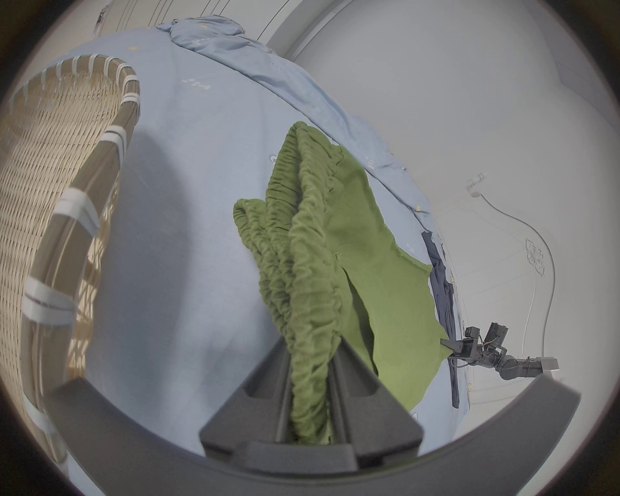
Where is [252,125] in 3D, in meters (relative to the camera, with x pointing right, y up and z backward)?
(-0.085, 0.181, -0.205)

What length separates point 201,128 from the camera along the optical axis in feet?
0.470

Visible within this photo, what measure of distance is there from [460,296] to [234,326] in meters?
1.179

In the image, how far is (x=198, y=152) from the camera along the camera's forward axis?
13.2cm

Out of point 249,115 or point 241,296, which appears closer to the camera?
point 241,296

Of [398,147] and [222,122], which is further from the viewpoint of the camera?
[398,147]

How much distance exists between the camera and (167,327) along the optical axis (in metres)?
0.074

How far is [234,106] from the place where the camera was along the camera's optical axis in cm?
19.7

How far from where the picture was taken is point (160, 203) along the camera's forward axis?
3.78 inches

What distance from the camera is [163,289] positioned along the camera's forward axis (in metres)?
0.081

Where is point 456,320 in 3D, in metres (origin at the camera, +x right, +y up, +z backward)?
(0.723, -0.360, -0.619)

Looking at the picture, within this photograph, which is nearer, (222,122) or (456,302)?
(222,122)

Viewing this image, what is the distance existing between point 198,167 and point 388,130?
5.158 ft

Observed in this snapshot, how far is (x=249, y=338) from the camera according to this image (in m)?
0.105

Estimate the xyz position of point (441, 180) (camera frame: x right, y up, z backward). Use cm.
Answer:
(111.9, 57.0, -112.8)

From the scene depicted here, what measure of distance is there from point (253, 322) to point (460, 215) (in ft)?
4.546

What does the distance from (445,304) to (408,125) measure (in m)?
1.373

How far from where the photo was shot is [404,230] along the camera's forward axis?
473 millimetres

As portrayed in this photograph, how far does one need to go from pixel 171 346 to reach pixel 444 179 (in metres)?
1.723

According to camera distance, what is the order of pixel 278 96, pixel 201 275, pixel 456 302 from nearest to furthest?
pixel 201 275 < pixel 278 96 < pixel 456 302

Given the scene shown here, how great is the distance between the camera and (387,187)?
1.729 ft

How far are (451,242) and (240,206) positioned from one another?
1289 millimetres

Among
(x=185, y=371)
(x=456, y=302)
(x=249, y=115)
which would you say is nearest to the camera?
(x=185, y=371)
